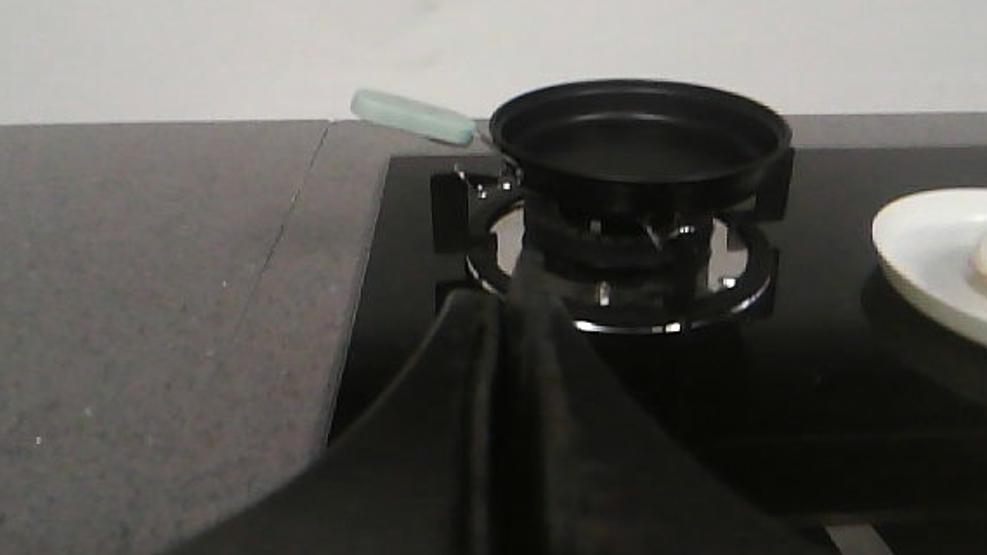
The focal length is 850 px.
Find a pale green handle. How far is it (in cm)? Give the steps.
Location: (385, 110)
Edges: (353, 100), (474, 133)
Span in the image = √((474 - 353)² + (133 - 100)²) = 125 px
Actual span ≈ 6.2 cm
Depth = focal length · actual span / span in the image = 850 · 6.2 / 125 = 42.2 cm
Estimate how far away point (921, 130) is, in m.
0.737
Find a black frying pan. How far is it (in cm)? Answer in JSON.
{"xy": [609, 146], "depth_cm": 52.5}
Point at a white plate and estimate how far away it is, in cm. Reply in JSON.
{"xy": [930, 231], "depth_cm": 52.3}
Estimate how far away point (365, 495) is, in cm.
6.7
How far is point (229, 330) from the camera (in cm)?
44.1
